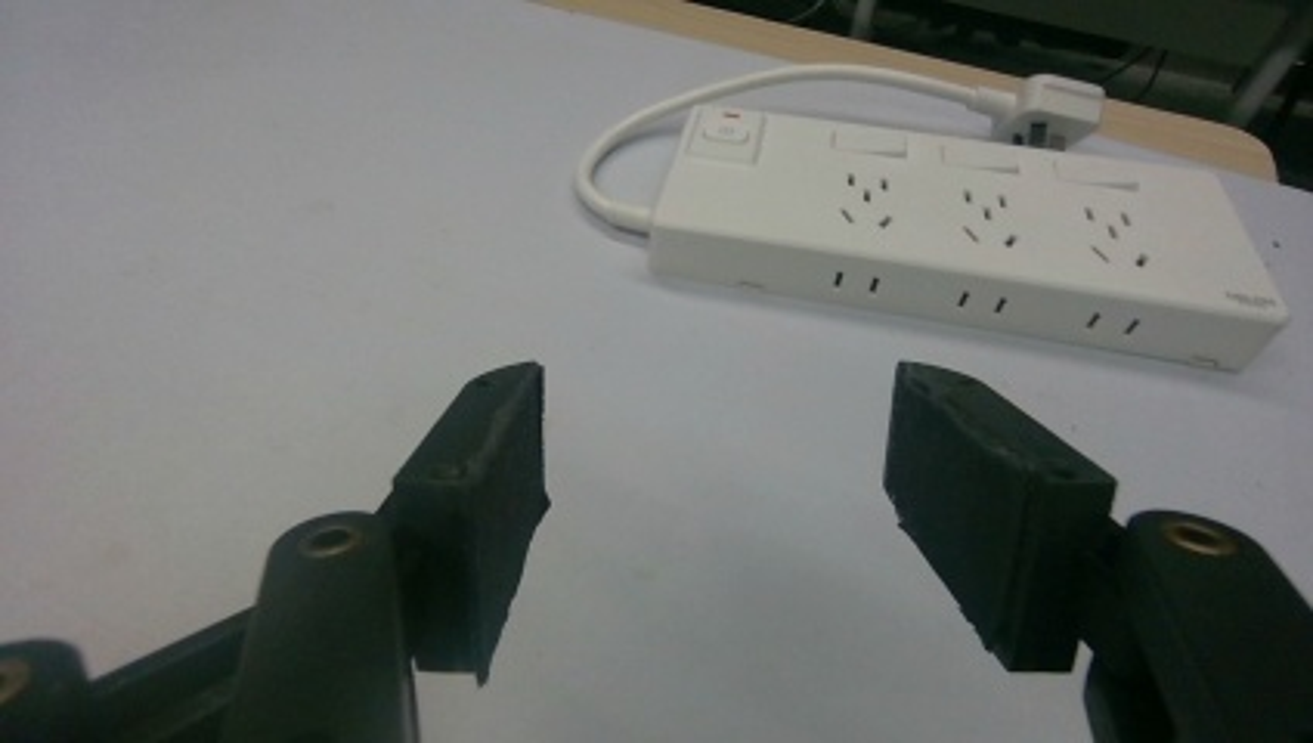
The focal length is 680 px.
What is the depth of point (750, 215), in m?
0.246
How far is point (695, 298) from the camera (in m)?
0.252
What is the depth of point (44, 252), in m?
0.271
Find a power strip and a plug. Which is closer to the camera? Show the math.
Power strip: pixel (1073, 249), depth ≈ 23.6 cm
Plug: pixel (1051, 116), depth ≈ 28.7 cm
Compare the depths: 23.6 < 28.7
Closer: power strip
